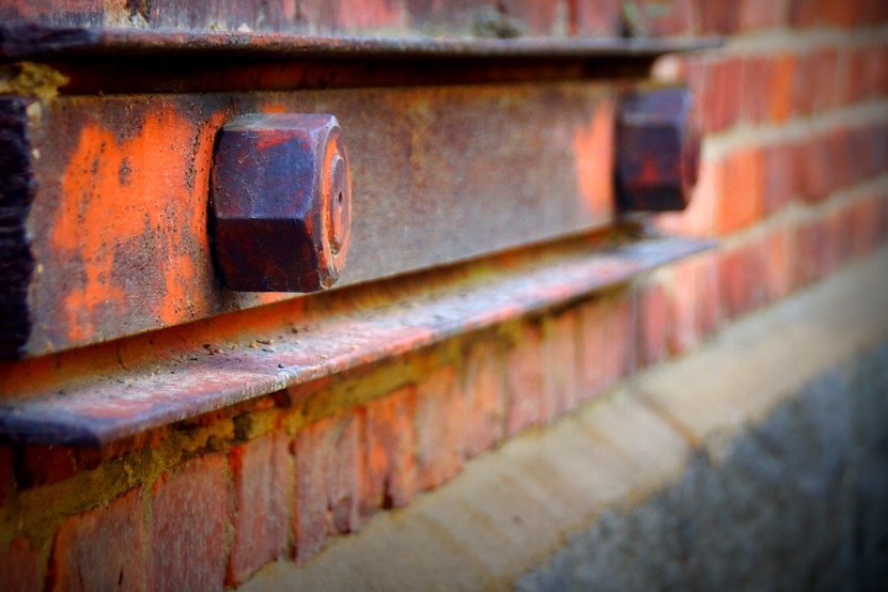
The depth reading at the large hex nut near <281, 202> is 84.3 centimetres.
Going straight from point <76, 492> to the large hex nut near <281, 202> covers 16.0 centimetres.
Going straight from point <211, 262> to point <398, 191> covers 16.3 centimetres.
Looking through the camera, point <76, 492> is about 85.0 centimetres away.
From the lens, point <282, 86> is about 90.7 centimetres away.
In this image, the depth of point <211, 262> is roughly 86.5 centimetres.
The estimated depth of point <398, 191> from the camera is 100.0 centimetres.
